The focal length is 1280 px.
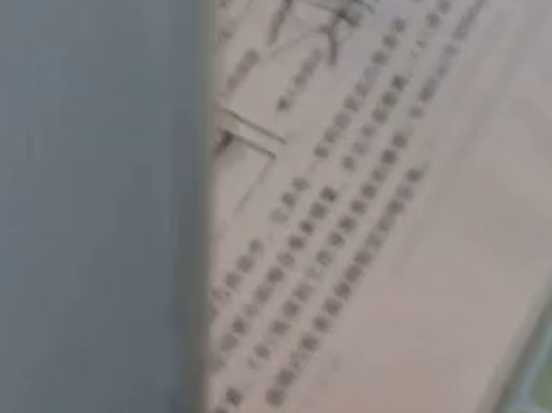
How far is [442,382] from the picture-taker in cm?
20.4

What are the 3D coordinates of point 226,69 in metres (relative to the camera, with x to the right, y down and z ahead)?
(-0.009, -0.025, 0.235)

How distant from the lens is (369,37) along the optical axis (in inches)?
9.33

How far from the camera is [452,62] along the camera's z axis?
23.3 cm

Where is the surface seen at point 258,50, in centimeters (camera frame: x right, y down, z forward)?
(-0.3, -2.9, 23.6)

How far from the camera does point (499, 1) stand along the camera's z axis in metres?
0.239

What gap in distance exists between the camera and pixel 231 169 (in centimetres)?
22.5

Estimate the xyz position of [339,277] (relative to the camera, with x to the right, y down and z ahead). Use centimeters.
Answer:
(1.1, 1.2, 21.3)

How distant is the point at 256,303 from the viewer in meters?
0.212

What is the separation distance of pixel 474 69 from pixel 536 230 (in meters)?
0.035

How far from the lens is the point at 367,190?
220 millimetres

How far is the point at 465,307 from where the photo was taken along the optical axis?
20.9cm

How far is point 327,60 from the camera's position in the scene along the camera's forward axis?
0.770 feet

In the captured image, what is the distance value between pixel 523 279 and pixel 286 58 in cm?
6.0
